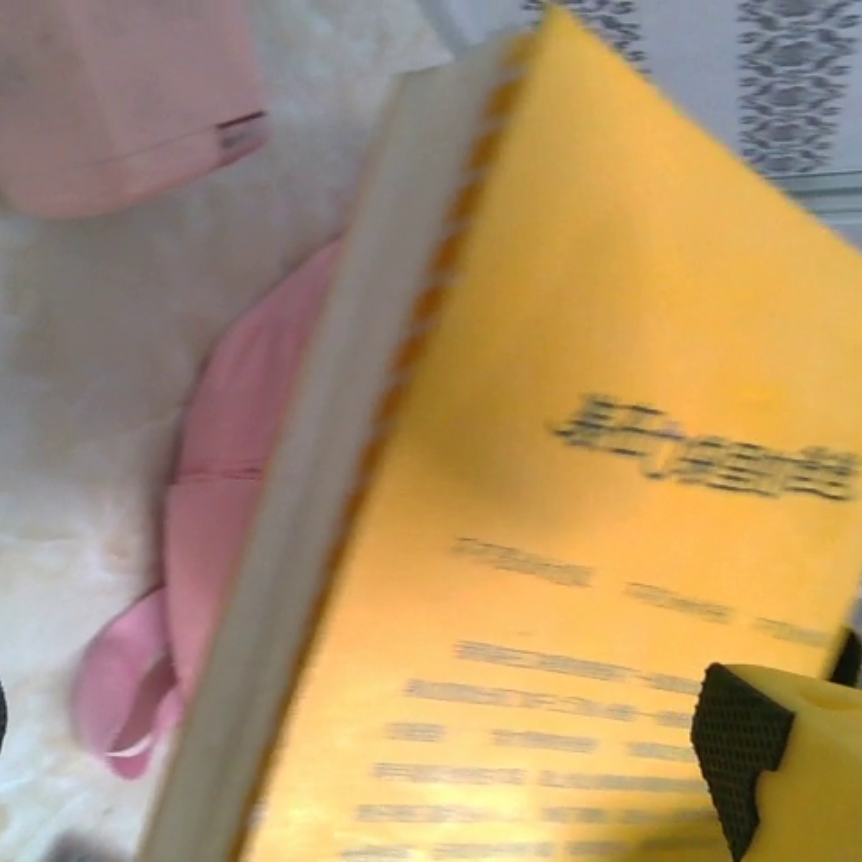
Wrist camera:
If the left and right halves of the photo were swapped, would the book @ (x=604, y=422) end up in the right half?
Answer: no
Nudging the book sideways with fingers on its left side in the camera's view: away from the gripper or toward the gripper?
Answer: away from the gripper
